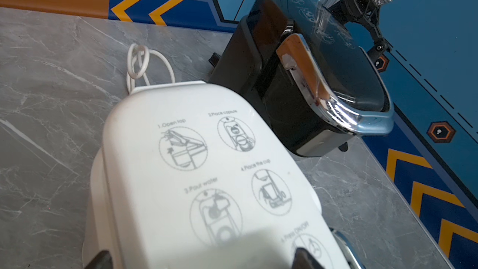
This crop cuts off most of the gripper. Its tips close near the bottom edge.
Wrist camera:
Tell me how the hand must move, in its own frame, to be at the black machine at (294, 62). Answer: Shift 8.6 centimeters to the right, 2.8 centimeters up and 17.2 centimeters forward.
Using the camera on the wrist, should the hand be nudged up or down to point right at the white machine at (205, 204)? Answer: The answer is up.
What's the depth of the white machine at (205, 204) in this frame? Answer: 10.2 centimeters from the camera.
